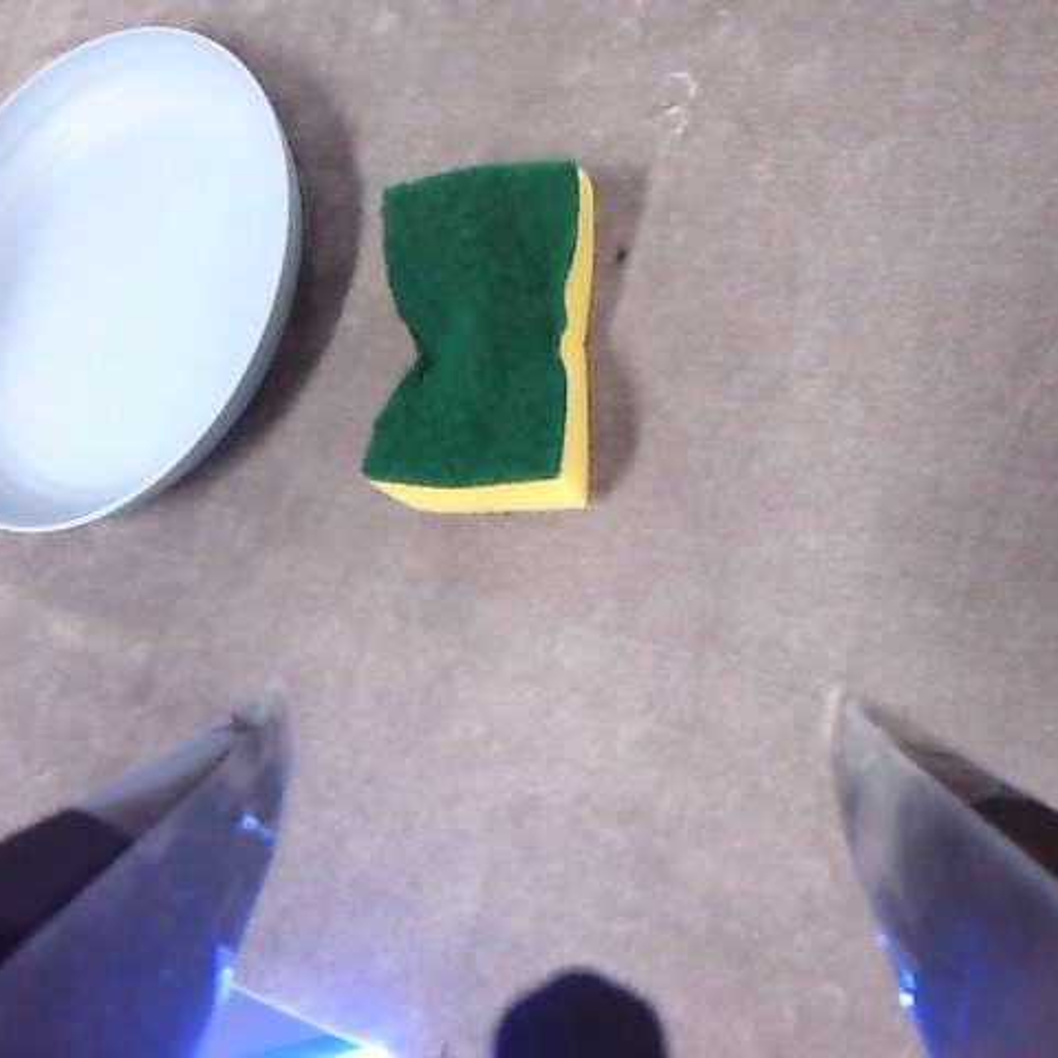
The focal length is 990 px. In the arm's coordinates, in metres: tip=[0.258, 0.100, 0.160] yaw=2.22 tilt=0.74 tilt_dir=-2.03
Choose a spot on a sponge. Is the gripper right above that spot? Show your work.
Sponge: pixel (490, 243)
Spot straight below the gripper: (770, 769)
Offset right in the image ≈ -0.068 m
Offset up in the image ≈ 0.151 m
Image right, in the arm's axes = (cos(yaw), sin(yaw)) = (cos(2.22), sin(2.22)) = (-0.605, 0.797)
Image up, in the arm's axes = (-sin(yaw), cos(yaw)) = (-0.797, -0.605)
Move = offset right · image right + offset up · image up = -0.068 · (-0.605, 0.797) + 0.151 · (-0.797, -0.605) = (-0.079, -0.146) m
Target = tip + move = (0.258, 0.100) + (-0.079, -0.146) = (0.179, -0.046) m
Distance to move = √((-0.079)² + (-0.146)²) = 0.166 m
Lined up (within 0.02 m)? 0.166 ≥ 0.02, so no
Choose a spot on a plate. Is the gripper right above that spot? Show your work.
Plate: pixel (109, 252)
Spot straight below the gripper: (770, 769)
Offset right in the image ≈ -0.252 m
Offset up in the image ≈ 0.202 m
Image right, in the arm's axes = (cos(yaw), sin(yaw)) = (cos(2.22), sin(2.22)) = (-0.605, 0.797)
Image up, in the arm's axes = (-sin(yaw), cos(yaw)) = (-0.797, -0.605)
Move = offset right · image right + offset up · image up = -0.252 · (-0.605, 0.797) + 0.202 · (-0.797, -0.605) = (-0.009, -0.323) m
Target = tip + move = (0.258, 0.100) + (-0.009, -0.323) = (0.249, -0.223) m
Distance to move = √((-0.009)² + (-0.323)²) = 0.323 m
Lined up (within 0.02 m)? 0.323 ≥ 0.02, so no
